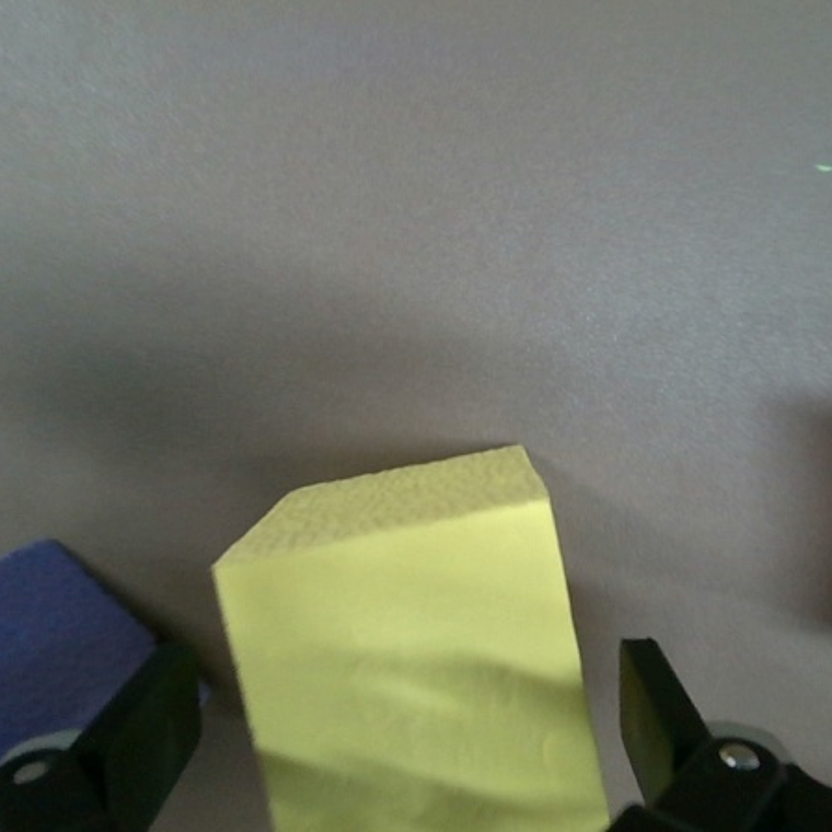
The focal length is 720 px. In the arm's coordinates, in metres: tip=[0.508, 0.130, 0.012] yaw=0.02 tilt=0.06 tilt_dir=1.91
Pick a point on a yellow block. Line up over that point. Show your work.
Yellow block: at (407, 663)
Going straight down, the gripper lands at: (410, 650)
Offset right in the picture: about 0.003 m
Offset up in the picture: about 0.019 m
Picture right, in the arm's axes = (cos(yaw), sin(yaw)) = (cos(0.02), sin(0.02)) = (1.000, 0.020)
Picture up, in the arm's axes = (-sin(yaw), cos(yaw)) = (-0.020, 1.000)
Move = offset right * picture right + offset up * picture up = 0.003 * (1.000, 0.020) + 0.019 * (-0.020, 1.000) = (0.003, 0.019) m
New position = tip + move = (0.508, 0.130) + (0.003, 0.019) = (0.511, 0.149) m
Distance to move = sqrt(0.003^2 + 0.019^2) = 0.019 m
Lined up before moving (within 0.02 m)? 0.019 < 0.02, so yes
